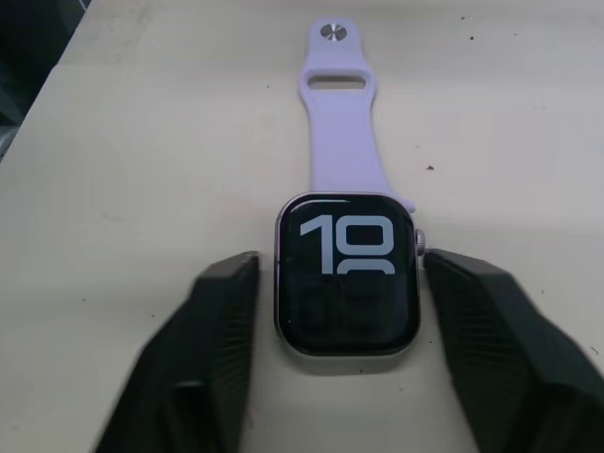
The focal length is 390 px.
Input: Range to the surface at <423, 135> in inches?
Output: 4.8 inches
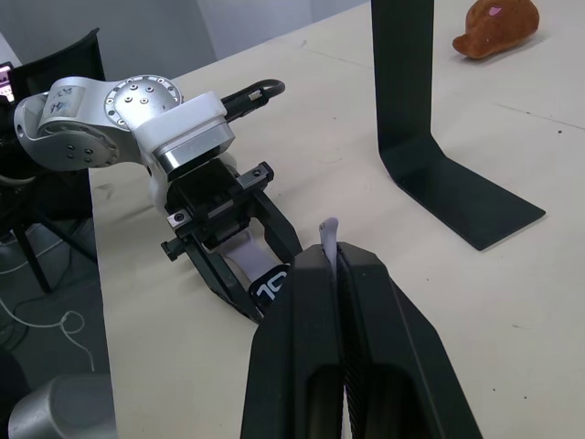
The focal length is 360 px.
Input: Range to the surface at <547, 425> in inches?
Output: 5.7 inches
